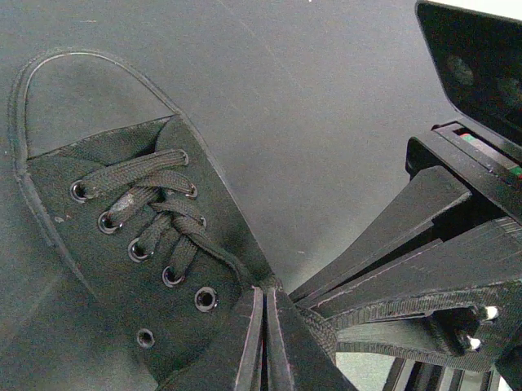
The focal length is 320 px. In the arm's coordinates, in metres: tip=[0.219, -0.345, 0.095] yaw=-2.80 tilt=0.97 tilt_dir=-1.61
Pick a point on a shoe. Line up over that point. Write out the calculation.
Shoe: pixel (118, 177)
Where the gripper would land: (222, 315)
Offset right in the picture ≈ -0.046 m
Offset up in the picture ≈ 0.050 m
Picture right, in the arm's axes = (cos(yaw), sin(yaw)) = (cos(-2.80), sin(-2.80)) = (-0.942, -0.335)
Picture up, in the arm's axes = (-sin(yaw), cos(yaw)) = (0.335, -0.942)
Move = offset right × picture right + offset up × picture up = -0.046 × (-0.942, -0.335) + 0.050 × (0.335, -0.942) = (0.060, -0.032) m
New position = tip + move = (0.219, -0.345) + (0.060, -0.032) = (0.279, -0.377) m
Distance to move = √(0.060² + (-0.032)²) = 0.068 m
Lined up already (within 0.02 m)? 0.068 ≥ 0.02, so no
